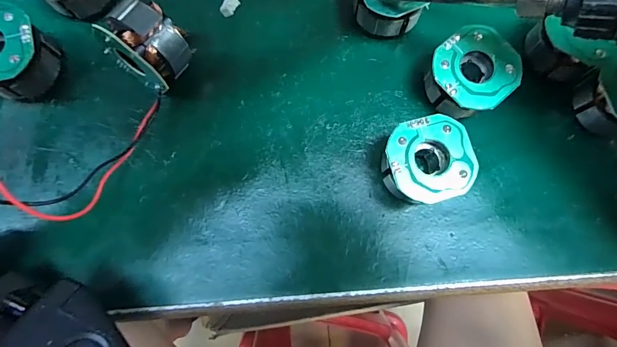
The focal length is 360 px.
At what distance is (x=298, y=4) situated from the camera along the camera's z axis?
0.159 m

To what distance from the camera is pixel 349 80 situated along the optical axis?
0.151 m

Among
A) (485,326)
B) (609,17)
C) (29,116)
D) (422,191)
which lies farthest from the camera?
(485,326)

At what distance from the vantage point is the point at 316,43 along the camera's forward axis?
15.5cm

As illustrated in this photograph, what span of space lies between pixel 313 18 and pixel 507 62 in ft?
0.265

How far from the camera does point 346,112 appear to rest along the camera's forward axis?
0.148m

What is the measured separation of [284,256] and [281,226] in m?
0.011

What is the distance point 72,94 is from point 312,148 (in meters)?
0.100

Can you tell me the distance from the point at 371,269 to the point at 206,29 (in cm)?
12.0

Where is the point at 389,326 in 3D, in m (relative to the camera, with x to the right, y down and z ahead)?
(0.169, 0.318, 0.735)

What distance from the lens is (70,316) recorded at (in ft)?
0.319

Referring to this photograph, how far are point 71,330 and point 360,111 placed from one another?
12.0 centimetres

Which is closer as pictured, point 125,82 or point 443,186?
point 443,186

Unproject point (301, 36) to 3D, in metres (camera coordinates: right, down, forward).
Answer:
(-0.003, -0.060, 0.156)

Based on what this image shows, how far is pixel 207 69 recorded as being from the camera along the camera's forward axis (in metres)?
0.150

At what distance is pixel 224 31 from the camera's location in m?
0.154

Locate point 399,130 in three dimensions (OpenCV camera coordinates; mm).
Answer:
(32, -15, 125)

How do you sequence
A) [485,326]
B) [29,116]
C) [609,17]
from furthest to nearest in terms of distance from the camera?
1. [485,326]
2. [29,116]
3. [609,17]

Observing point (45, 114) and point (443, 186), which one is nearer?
point (443, 186)

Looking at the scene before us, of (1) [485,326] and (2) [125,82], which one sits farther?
(1) [485,326]

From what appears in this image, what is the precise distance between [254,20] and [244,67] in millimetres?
22

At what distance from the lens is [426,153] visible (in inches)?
5.18

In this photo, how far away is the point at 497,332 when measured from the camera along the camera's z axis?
13.91 inches
